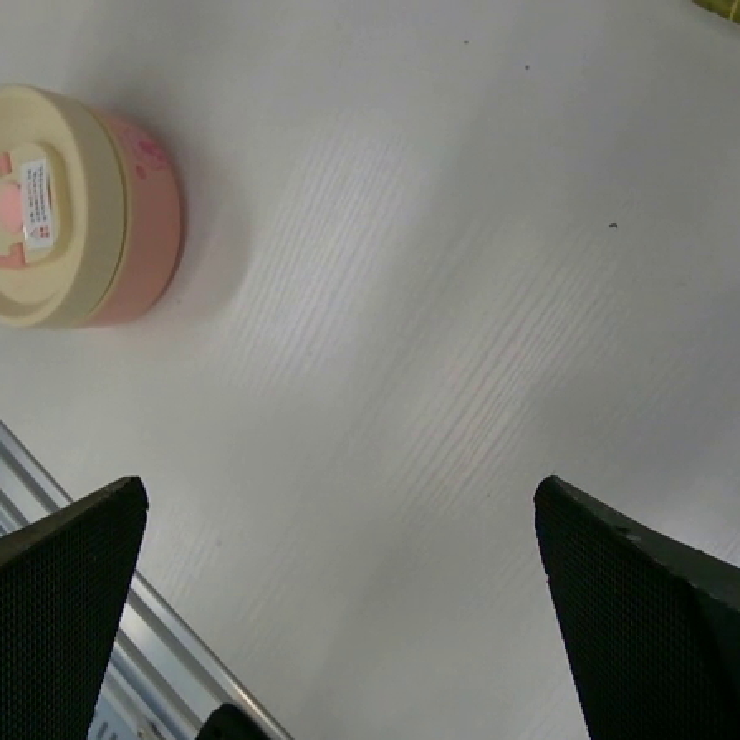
From the fingertips, the distance to the white label comes to 0.237 metres.
